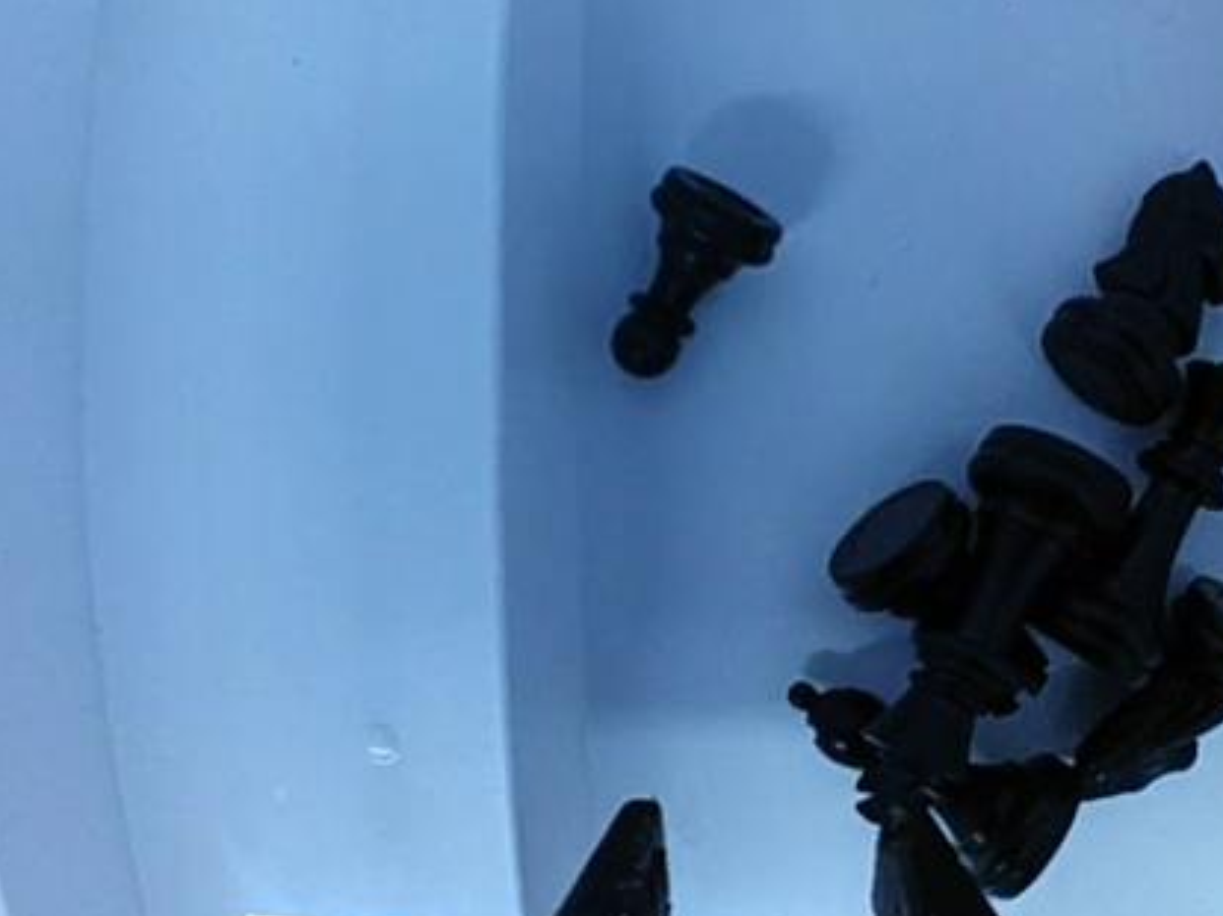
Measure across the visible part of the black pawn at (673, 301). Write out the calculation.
Physical size ~ 2.4 cm
Endpoints: (636, 376), (729, 191)
Size in the image = sqrt((729 - 636)**2 + (376 - 191)**2) = 207 px
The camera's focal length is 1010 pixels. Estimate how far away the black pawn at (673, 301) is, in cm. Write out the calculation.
Distance = focal length * physical size / size in the image = 1010 * 2.4 / 207 = 11.7 cm
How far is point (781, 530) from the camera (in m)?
0.121
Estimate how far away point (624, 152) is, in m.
0.123
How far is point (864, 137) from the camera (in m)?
0.122
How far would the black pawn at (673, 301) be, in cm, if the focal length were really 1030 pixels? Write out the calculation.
Distance = focal length * physical size / size in the image = 1030 * 2.4 / 207 = 11.9 cm
